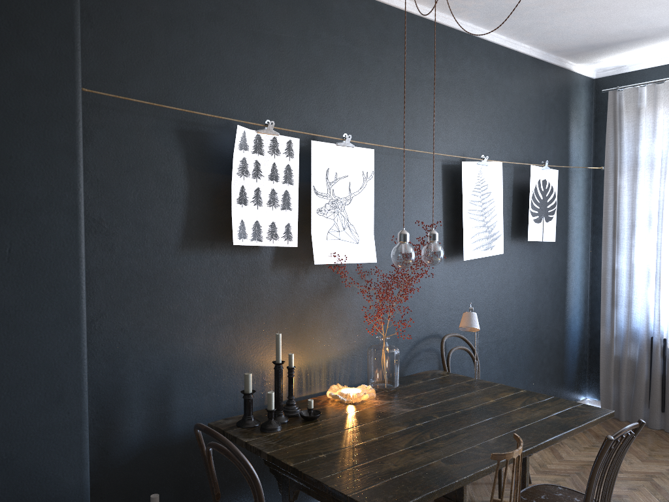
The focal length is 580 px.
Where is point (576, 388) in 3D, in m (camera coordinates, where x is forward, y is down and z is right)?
(5.16, 1.14, 2.16)

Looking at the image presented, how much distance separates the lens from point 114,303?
2.48 metres

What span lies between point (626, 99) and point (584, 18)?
1.22 m

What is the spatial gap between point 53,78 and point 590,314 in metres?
4.74

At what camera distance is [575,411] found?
2815mm

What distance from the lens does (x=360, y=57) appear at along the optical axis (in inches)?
131

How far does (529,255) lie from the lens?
4.58 metres

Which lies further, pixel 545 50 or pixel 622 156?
pixel 622 156

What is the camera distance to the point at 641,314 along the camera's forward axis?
186 inches

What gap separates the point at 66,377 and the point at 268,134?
1.43 m

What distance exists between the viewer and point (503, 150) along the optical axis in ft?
14.1

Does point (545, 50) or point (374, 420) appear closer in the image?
point (374, 420)

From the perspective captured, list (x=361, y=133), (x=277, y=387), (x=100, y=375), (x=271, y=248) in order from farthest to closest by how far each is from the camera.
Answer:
1. (x=361, y=133)
2. (x=271, y=248)
3. (x=277, y=387)
4. (x=100, y=375)

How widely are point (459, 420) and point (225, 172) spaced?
1.61m

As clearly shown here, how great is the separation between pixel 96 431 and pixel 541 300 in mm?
3550

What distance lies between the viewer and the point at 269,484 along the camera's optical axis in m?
3.04

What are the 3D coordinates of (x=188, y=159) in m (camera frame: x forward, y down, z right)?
(2.67, -0.47, -0.67)

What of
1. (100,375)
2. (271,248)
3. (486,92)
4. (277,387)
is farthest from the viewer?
(486,92)

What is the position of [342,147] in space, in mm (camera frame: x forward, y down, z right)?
(3146, -613, 41)

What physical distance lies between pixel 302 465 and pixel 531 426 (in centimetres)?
109

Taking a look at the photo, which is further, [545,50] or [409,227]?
[545,50]

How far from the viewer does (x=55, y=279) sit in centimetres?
204

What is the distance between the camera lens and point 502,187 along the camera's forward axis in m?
4.30
